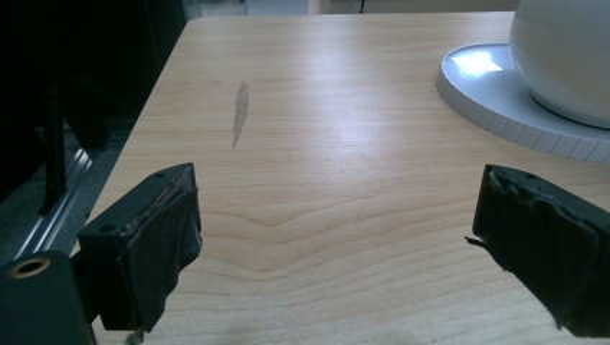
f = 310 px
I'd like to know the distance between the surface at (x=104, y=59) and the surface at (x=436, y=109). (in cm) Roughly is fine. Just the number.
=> 115
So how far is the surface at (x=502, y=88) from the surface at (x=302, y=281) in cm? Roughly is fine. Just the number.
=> 22
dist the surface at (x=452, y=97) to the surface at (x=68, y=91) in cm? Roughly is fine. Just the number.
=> 114
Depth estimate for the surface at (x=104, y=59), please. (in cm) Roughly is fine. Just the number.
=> 103
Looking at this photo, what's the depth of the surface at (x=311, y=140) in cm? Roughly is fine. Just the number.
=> 21
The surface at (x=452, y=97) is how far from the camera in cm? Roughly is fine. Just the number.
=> 24
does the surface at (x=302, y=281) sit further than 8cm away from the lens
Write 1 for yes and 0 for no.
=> 1
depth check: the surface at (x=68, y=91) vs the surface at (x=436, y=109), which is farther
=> surface at (x=68, y=91)
